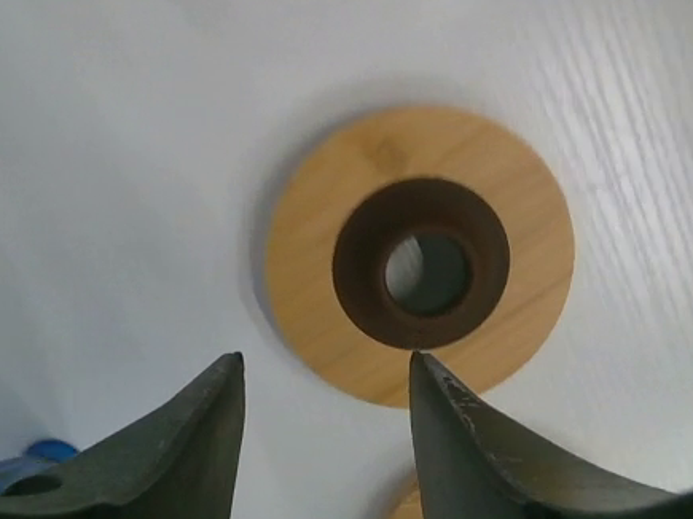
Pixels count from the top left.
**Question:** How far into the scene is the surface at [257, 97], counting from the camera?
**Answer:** The depth is 9.2 in.

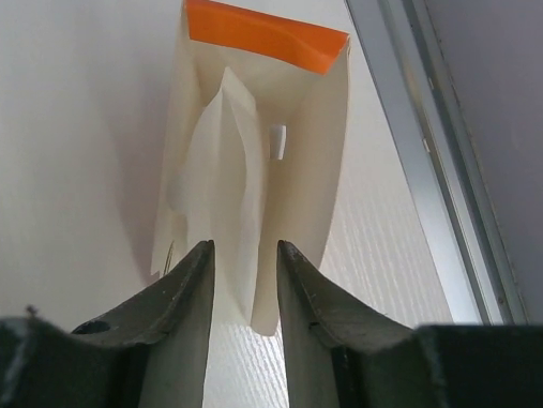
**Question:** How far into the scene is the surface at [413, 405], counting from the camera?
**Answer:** The depth is 1.4 in.

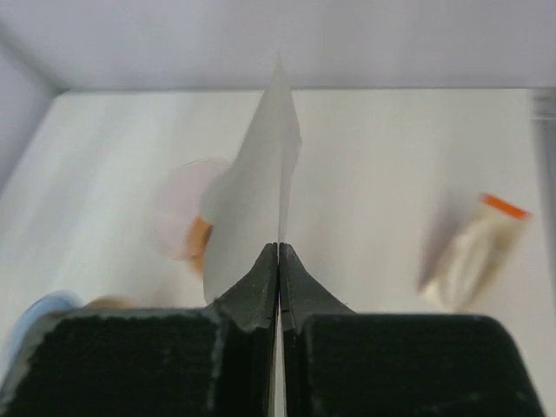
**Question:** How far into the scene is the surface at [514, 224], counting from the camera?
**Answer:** The depth is 15.5 in.

